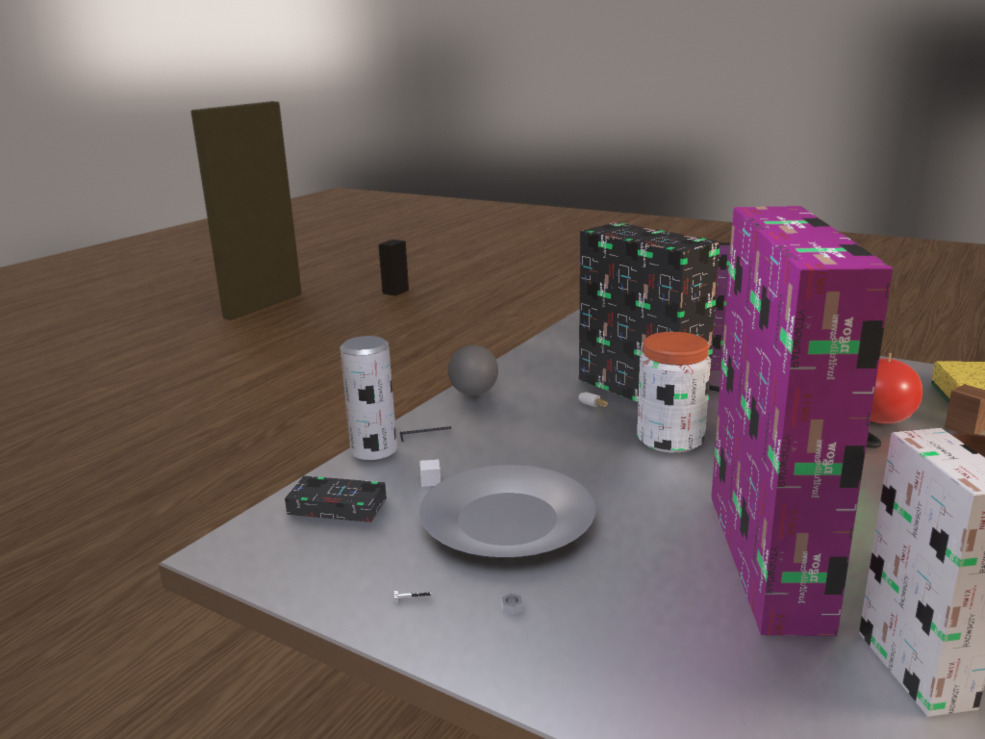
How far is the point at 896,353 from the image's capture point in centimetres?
318.8

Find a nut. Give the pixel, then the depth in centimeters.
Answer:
(512, 603), 70.4 centimeters

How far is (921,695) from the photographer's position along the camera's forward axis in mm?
581

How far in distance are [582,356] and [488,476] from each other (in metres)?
0.31

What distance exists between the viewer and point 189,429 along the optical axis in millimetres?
2745

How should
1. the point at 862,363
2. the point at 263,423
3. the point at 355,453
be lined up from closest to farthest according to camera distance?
the point at 862,363 → the point at 355,453 → the point at 263,423

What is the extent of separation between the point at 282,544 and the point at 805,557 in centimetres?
46.6

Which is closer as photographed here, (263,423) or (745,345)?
(745,345)

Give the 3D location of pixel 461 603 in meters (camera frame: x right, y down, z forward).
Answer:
(-0.026, 0.197, 0.707)

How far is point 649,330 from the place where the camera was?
3.377ft

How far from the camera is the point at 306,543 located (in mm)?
799

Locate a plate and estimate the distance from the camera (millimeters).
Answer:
(507, 510), 835 millimeters

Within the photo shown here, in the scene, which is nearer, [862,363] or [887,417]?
[862,363]

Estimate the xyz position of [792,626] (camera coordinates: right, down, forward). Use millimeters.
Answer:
(233, 200, 654)

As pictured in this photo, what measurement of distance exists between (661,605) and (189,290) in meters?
4.01

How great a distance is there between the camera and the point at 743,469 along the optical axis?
71.4 cm

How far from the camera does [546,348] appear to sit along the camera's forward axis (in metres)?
1.27

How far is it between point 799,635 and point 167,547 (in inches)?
71.24

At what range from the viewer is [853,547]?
0.77m
